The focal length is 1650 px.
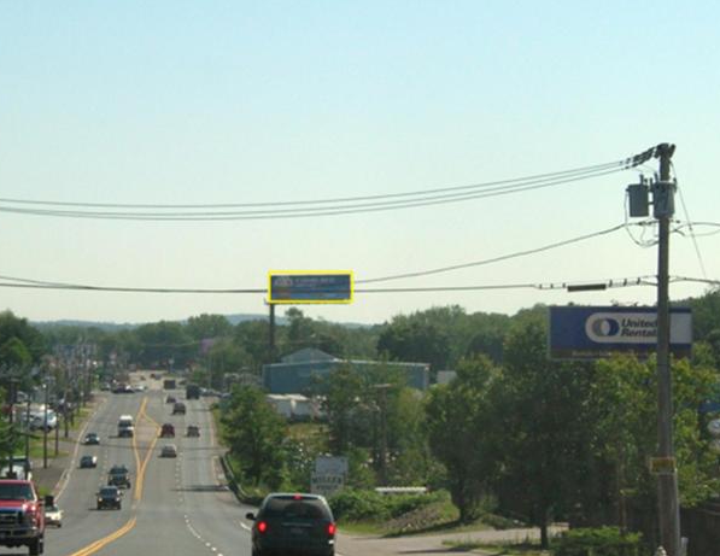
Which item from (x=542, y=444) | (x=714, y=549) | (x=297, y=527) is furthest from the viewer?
(x=542, y=444)

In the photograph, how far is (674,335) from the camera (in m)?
69.6

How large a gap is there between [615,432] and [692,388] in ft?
10.2

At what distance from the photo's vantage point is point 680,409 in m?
59.1

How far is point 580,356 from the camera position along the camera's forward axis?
2605 inches

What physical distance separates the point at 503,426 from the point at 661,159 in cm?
2918

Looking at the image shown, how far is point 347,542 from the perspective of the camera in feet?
237

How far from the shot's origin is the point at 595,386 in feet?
215

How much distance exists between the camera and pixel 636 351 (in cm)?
6937

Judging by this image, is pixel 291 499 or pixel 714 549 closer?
pixel 291 499

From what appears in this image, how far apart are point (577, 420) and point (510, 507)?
13.8 meters

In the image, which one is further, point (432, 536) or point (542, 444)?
point (432, 536)

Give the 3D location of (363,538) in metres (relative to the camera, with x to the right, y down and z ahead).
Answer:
(0.16, 12.46, 79.24)

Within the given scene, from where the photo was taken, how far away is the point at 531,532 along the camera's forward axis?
75.5m

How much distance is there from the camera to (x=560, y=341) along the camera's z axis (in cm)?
6611

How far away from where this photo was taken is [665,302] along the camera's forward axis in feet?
133

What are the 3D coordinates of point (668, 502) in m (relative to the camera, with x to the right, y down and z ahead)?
(7.40, 5.39, 40.20)

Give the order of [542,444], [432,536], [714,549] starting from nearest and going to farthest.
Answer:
[714,549] → [542,444] → [432,536]

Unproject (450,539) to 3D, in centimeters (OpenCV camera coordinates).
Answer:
(393, 1141, 7243)

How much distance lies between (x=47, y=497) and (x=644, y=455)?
66.7 feet

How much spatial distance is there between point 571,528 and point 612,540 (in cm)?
1123

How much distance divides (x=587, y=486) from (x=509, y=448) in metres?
3.62

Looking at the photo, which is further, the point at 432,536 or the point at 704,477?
the point at 432,536
